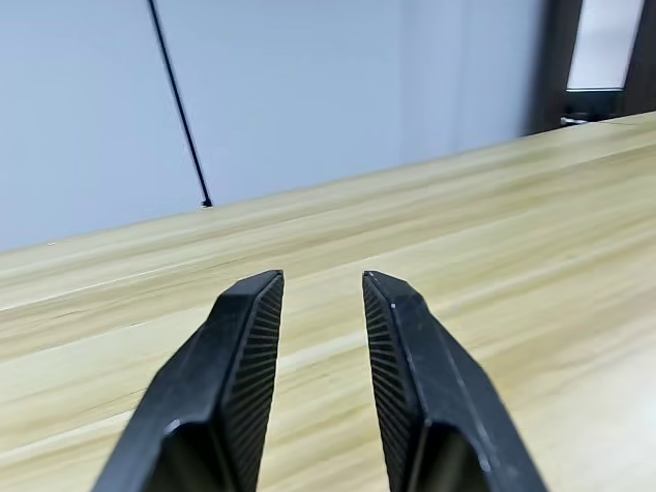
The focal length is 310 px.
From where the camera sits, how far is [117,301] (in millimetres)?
390

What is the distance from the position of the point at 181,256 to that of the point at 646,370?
0.533 metres

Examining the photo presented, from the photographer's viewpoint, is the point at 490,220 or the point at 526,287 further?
the point at 490,220

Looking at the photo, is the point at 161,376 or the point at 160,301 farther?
the point at 160,301

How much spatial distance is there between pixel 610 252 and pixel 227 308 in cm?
43.3

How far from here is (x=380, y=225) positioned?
49.9cm

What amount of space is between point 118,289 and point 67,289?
87 mm

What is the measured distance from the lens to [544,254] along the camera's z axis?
1.178 ft

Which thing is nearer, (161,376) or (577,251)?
(161,376)

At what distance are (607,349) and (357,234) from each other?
31.6 centimetres

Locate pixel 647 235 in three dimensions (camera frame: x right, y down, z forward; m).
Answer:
(0.378, -0.013, 0.365)

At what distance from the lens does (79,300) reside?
0.406 m

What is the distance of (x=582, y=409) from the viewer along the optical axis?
194mm

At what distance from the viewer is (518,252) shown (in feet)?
1.210

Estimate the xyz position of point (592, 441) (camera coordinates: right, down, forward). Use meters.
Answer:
(0.155, 0.115, 0.175)

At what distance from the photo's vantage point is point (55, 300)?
415 mm

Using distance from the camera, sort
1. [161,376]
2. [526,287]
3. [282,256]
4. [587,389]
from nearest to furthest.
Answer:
[161,376]
[587,389]
[526,287]
[282,256]

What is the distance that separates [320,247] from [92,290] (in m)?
0.314

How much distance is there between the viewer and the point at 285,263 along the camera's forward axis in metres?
0.424

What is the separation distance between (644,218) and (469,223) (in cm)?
21.2

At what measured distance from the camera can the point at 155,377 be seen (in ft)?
0.191

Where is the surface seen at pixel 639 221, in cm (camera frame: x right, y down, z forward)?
(39.8, -3.1, 39.5)

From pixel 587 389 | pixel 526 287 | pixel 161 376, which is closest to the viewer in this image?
pixel 161 376
